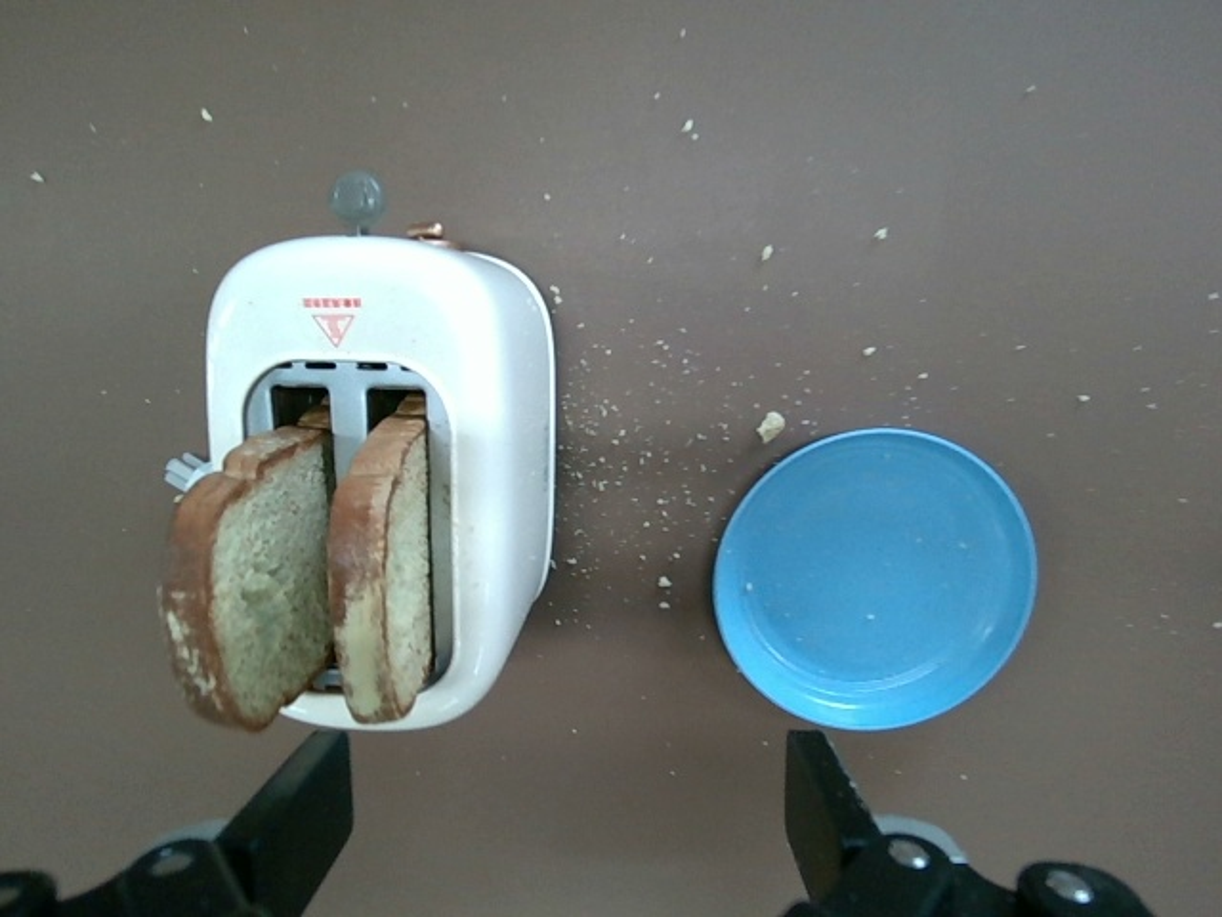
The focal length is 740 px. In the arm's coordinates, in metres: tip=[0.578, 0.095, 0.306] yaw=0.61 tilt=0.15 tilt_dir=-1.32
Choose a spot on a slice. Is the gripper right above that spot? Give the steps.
Slice: pixel (243, 587)
Spot straight below the gripper: (626, 454)
Offset right in the picture ≈ -0.130 m
Offset up in the picture ≈ -0.003 m
Picture right, in the arm's axes = (cos(yaw), sin(yaw)) = (cos(0.61), sin(0.61)) = (0.820, 0.573)
Picture up, in the arm's axes = (-sin(yaw), cos(yaw)) = (-0.573, 0.820)
Move = offset right · picture right + offset up · picture up = -0.130 · (0.820, 0.573) + (-0.003) · (-0.573, 0.820) = (-0.105, -0.077) m
New position = tip + move = (0.578, 0.095) + (-0.105, -0.077) = (0.473, 0.018) m
Length of the move = √((-0.105)² + (-0.077)²) = 0.130 m
Lined up (within 0.02 m)? 0.130 ≥ 0.02, so no
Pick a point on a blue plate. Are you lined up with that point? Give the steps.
Blue plate: pixel (875, 572)
Spot straight below the gripper: (626, 454)
Offset right in the picture ≈ 0.159 m
Offset up in the picture ≈ -0.078 m
Picture right, in the arm's axes = (cos(yaw), sin(yaw)) = (cos(0.61), sin(0.61)) = (0.820, 0.573)
Picture up, in the arm's axes = (-sin(yaw), cos(yaw)) = (-0.573, 0.820)
Move = offset right · picture right + offset up · picture up = 0.159 · (0.820, 0.573) + (-0.078) · (-0.573, 0.820) = (0.175, 0.027) m
New position = tip + move = (0.578, 0.095) + (0.175, 0.027) = (0.753, 0.122) m
Length of the move = √(0.175² + 0.027²) = 0.177 m
Lined up (within 0.02 m)? 0.177 ≥ 0.02, so no
